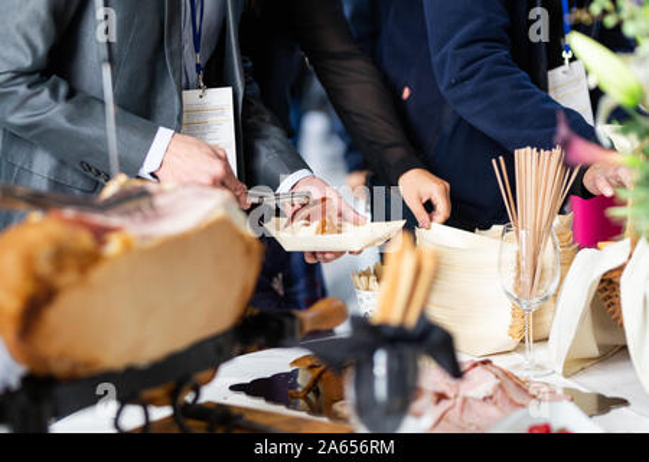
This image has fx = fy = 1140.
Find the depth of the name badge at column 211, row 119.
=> ~1905 mm
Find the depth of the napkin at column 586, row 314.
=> ~1429 mm
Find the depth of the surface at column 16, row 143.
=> ~1783 mm
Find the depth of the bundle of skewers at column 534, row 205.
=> ~1439 mm
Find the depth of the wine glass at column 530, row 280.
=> ~1428 mm
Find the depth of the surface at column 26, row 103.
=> ~1681 mm
